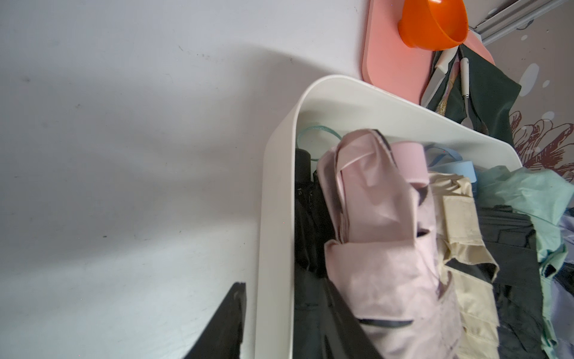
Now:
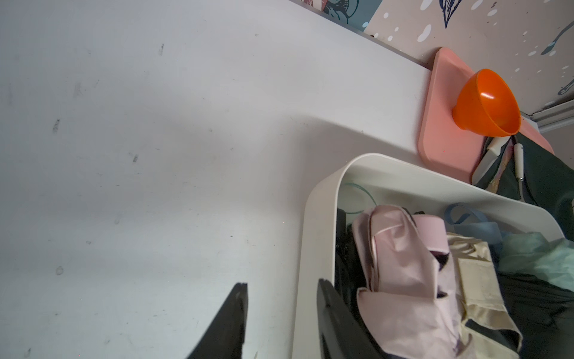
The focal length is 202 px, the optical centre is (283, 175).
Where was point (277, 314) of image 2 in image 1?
[200, 317]
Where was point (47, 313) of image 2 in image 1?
out of view
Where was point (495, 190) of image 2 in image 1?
[444, 112]
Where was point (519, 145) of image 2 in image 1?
[465, 60]
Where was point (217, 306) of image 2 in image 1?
[101, 340]
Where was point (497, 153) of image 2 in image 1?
[444, 70]
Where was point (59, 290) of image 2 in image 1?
out of view
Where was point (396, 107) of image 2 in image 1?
[332, 25]
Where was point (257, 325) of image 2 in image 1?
[171, 341]
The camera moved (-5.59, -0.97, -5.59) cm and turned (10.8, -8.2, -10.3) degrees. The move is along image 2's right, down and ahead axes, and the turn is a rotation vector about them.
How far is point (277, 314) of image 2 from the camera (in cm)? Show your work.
Same point in image 1: (200, 317)
Lens distortion: small, but non-square pixels can throw off triangulation
Depth: about 19.6 cm
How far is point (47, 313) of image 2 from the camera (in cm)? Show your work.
Same point in image 1: out of view, so can't triangulate
Depth: about 14.4 cm
